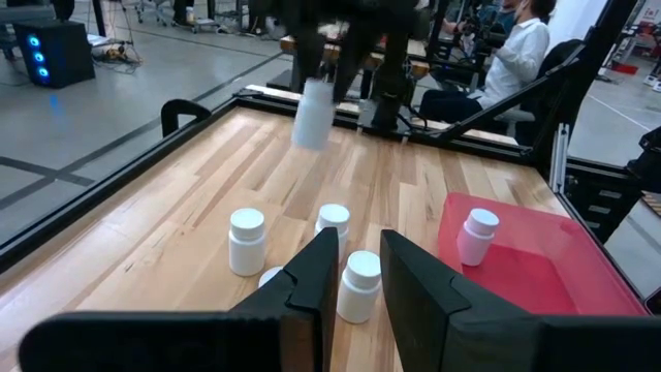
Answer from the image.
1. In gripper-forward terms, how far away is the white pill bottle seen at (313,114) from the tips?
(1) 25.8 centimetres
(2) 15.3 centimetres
(1) 25.8 centimetres
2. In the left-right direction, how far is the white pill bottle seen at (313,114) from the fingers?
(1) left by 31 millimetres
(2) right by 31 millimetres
(1) left by 31 millimetres
